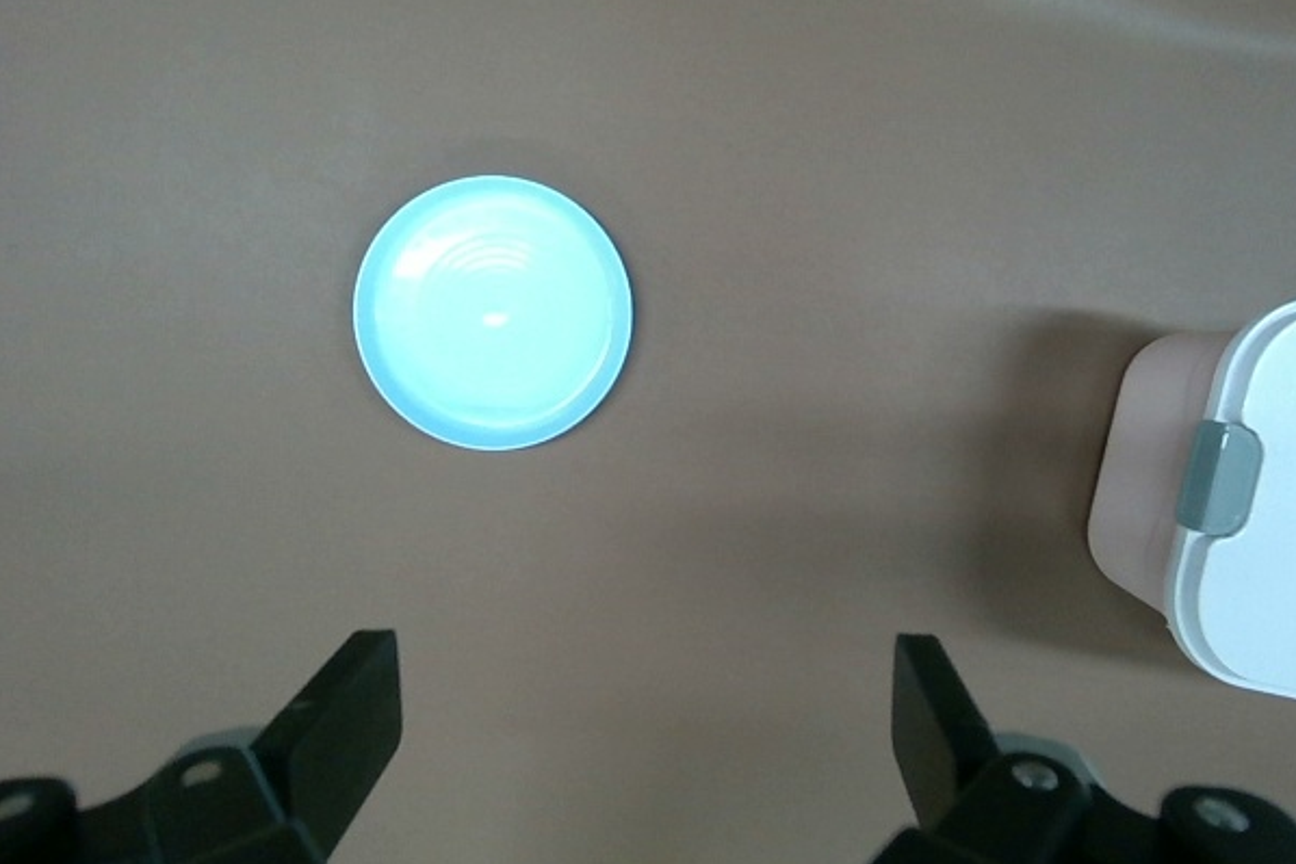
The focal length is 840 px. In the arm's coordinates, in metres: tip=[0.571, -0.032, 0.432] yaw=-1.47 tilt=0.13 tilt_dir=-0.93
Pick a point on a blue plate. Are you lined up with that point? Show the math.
Blue plate: pixel (495, 315)
Going straight down, the gripper lands at: (615, 440)
Gap right in the picture ~ -0.080 m
Gap up in the picture ~ 0.090 m
Picture right, in the arm's axes = (cos(yaw), sin(yaw)) = (cos(-1.47), sin(-1.47)) = (0.101, -0.995)
Picture up, in the arm's axes = (-sin(yaw), cos(yaw)) = (0.995, 0.101)
Move = gap right * picture right + gap up * picture up = -0.080 * (0.101, -0.995) + 0.090 * (0.995, 0.101) = (0.081, 0.089) m
Target = tip + move = (0.571, -0.032) + (0.081, 0.089) = (0.652, 0.057) m
Length of the move = sqrt(0.081**2 + 0.089**2) = 0.120 m
Lined up (within 0.02 m)? 0.120 >= 0.02, so no
